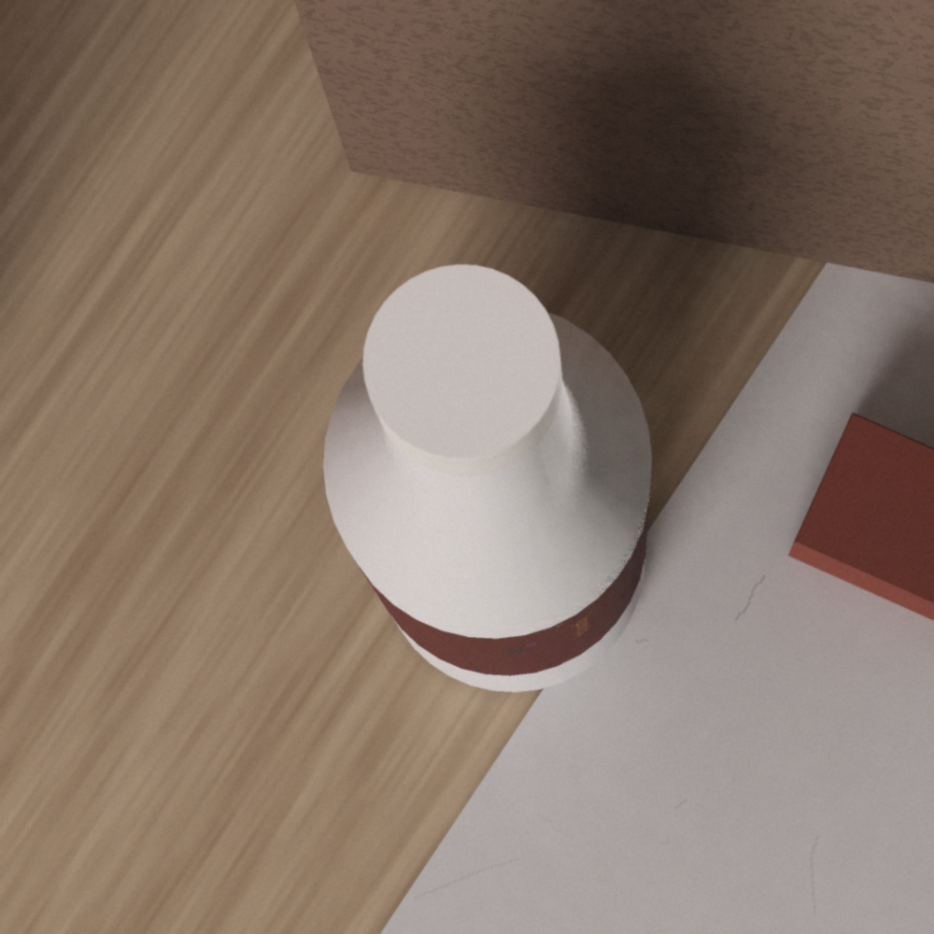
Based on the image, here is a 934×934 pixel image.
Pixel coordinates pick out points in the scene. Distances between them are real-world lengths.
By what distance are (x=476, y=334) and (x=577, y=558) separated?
0.281ft

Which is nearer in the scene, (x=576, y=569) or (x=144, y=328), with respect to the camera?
(x=576, y=569)

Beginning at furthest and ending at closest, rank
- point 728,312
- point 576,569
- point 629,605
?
point 728,312, point 629,605, point 576,569

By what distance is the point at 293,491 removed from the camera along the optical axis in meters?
0.689

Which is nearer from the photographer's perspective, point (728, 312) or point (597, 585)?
point (597, 585)

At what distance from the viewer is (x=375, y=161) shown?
0.685 meters

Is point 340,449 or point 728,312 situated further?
point 728,312

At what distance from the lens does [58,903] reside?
67.7 cm

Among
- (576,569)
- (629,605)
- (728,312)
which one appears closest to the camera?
(576,569)

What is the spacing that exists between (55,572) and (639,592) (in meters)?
0.134

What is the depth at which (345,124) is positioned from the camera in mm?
659

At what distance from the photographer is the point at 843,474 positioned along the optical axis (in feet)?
2.168

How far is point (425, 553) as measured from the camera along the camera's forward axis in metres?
0.523

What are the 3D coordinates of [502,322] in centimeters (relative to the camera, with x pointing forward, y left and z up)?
(45.6, -0.5, 2.2)

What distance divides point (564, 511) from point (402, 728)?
174 millimetres

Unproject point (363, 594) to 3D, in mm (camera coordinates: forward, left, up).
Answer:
(685, 24, -29)

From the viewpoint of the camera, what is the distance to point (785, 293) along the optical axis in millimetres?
691

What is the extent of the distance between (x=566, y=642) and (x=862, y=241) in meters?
0.126

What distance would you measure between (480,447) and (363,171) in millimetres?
254

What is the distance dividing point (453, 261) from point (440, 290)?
9.44 inches

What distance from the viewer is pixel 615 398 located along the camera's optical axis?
21.02 inches

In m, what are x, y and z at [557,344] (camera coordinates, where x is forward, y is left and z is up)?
(0.455, -0.014, 0.019)

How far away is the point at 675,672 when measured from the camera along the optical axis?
2.221 ft
